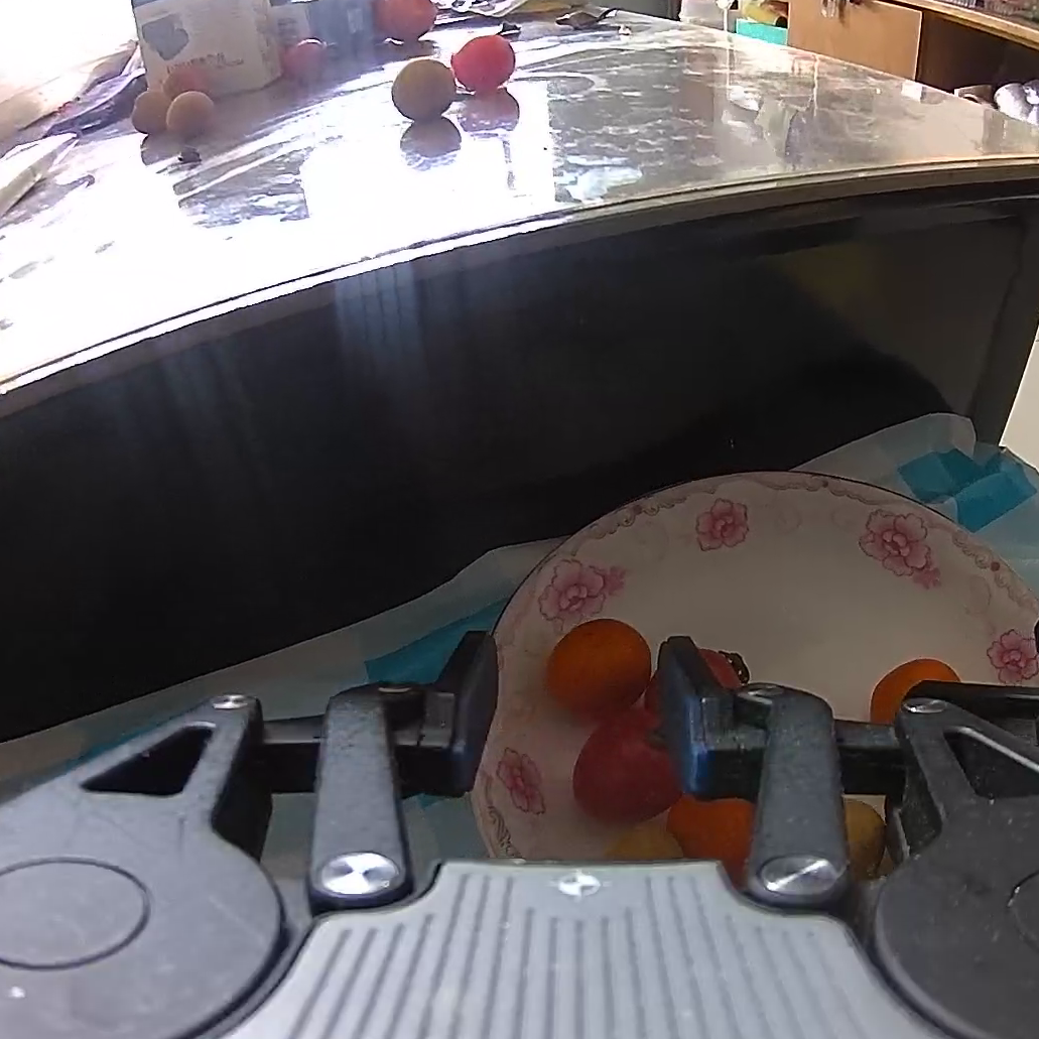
Input: If this photo were rotated 180 degrees, which side of the brown fruit near (421, 93) would the small orange near (601, 666) be on: left or right?
A: right B: left
Output: B
Input: Suppose the picture is shown in a mirror. Does the plate near (808, 575) then appear on the left?
A: no B: yes
Output: B
Input: Sweeping your eyes left to right across the picture, which one do you see second, the small orange near (601, 666) or the brown fruit near (421, 93)?
A: the brown fruit B: the small orange
Output: B
Input: Which side edge of the image is the plate near (808, 575) not close to, left or right?
A: right B: left
Output: B
